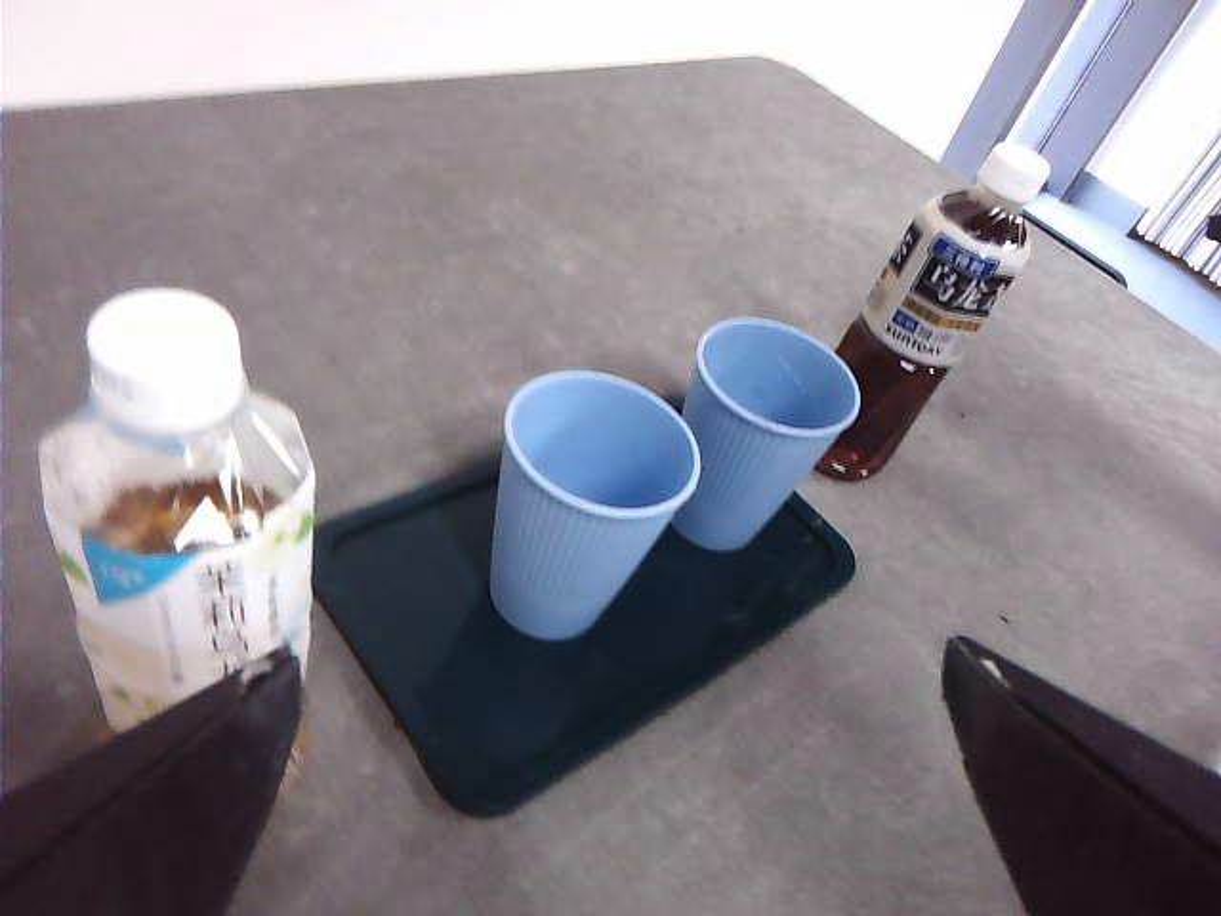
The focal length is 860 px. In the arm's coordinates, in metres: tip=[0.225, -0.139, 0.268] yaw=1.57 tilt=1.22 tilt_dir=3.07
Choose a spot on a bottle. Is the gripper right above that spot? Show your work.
Bottle: pixel (964, 247)
Where the gripper would land: below the image
Gap right in the image: about 0.190 m
Gap up in the image: about 0.334 m
Image right, in the arm's axes = (cos(yaw), sin(yaw)) = (cos(1.57), sin(1.57)) = (0.001, 1.000)
Image up, in the arm's axes = (-sin(yaw), cos(yaw)) = (-1.000, 0.001)
Move = gap right * image right + gap up * image up = 0.190 * (0.001, 1.000) + 0.334 * (-1.000, 0.001) = (-0.334, 0.190) m
New position = tip + move = (0.225, -0.139) + (-0.334, 0.190) = (-0.109, 0.051) m
Distance to move = sqrt((-0.334)^2 + 0.190^2) = 0.384 m
Lined up (within 0.02 m)? 0.384 >= 0.02, so no
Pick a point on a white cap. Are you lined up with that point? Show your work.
White cap: pixel (166, 376)
Where the gripper would land: below the image
Gap right in the image: about -0.096 m
Gap up in the image: about 0.078 m
Image right, in the arm's axes = (cos(yaw), sin(yaw)) = (cos(1.57), sin(1.57)) = (0.001, 1.000)
Image up, in the arm's axes = (-sin(yaw), cos(yaw)) = (-1.000, 0.001)
Move = gap right * image right + gap up * image up = -0.096 * (0.001, 1.000) + 0.078 * (-1.000, 0.001) = (-0.078, -0.096) m
New position = tip + move = (0.225, -0.139) + (-0.078, -0.096) = (0.147, -0.235) m
Distance to move = sqrt((-0.078)^2 + (-0.096)^2) = 0.124 m
Lined up (within 0.02 m)? 0.124 >= 0.02, so no
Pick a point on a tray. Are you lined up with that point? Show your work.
Tray: pixel (502, 710)
Where the gripper would land: below the image
Gap right in the image: about -0.007 m
Gap up in the image: about 0.141 m
Image right, in the arm's axes = (cos(yaw), sin(yaw)) = (cos(1.57), sin(1.57)) = (0.001, 1.000)
Image up, in the arm's axes = (-sin(yaw), cos(yaw)) = (-1.000, 0.001)
Move = gap right * image right + gap up * image up = -0.007 * (0.001, 1.000) + 0.141 * (-1.000, 0.001) = (-0.141, -0.007) m
New position = tip + move = (0.225, -0.139) + (-0.141, -0.007) = (0.084, -0.146) m
Distance to move = sqrt((-0.141)^2 + (-0.007)^2) = 0.141 m
Lined up (within 0.02 m)? 0.141 >= 0.02, so no
